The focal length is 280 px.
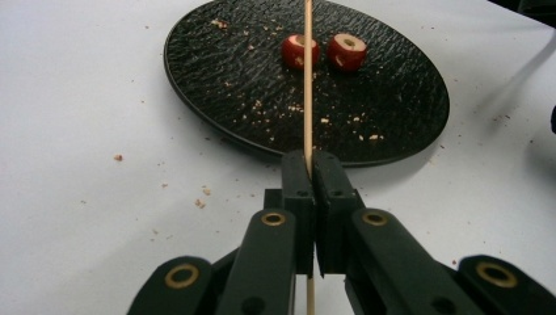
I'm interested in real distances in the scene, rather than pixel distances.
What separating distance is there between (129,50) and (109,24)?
44mm

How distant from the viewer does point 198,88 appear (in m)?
0.175

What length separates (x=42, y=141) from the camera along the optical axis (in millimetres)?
156

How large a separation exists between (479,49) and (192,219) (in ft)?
1.181

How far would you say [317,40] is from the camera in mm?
255

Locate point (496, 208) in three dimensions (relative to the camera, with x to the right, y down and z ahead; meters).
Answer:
(0.137, 0.032, 0.175)

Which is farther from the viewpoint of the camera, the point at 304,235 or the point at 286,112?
the point at 286,112

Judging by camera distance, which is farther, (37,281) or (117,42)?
(117,42)

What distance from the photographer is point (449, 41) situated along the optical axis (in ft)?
1.054

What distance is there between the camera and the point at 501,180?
191mm

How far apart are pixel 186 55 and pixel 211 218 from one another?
0.382ft

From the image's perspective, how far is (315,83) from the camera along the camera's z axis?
214mm

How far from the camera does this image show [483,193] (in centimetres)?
18.1

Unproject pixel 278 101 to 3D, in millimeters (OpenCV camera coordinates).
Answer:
(1, -37, 192)

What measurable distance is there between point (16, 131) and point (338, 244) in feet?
0.608

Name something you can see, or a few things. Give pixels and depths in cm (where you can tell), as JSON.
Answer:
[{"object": "plate", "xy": [230, 84], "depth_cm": 19.3}, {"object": "skewer", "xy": [306, 92]}]

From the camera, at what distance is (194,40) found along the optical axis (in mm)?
209

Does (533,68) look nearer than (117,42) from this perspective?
No
